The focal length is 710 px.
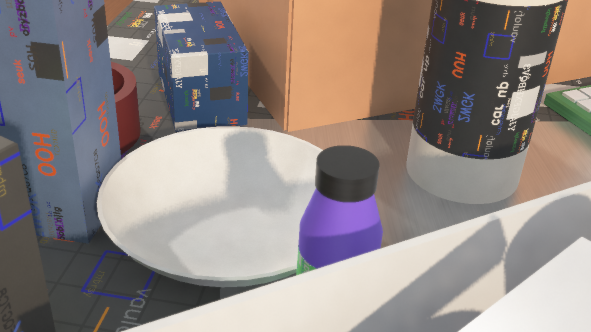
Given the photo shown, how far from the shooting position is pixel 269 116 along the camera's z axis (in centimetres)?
63.7

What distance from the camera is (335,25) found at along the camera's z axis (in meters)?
0.57

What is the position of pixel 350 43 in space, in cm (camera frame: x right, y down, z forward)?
(4.6, -10.2, 59.1)

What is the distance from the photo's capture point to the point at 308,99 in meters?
0.60

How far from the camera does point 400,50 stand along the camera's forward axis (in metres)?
0.62

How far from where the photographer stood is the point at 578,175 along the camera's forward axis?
1.893 ft

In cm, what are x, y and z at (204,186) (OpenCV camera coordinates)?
(-6.8, 1.5, 52.9)

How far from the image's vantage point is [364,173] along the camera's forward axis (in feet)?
1.09

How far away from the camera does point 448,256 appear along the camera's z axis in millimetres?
321

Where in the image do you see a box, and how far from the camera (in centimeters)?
[201,66], 57.6 centimeters

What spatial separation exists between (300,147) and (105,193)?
149 millimetres

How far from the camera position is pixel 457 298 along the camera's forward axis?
0.34 m

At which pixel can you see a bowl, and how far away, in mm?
[212,204], 515 mm

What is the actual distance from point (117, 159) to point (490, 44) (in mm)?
271
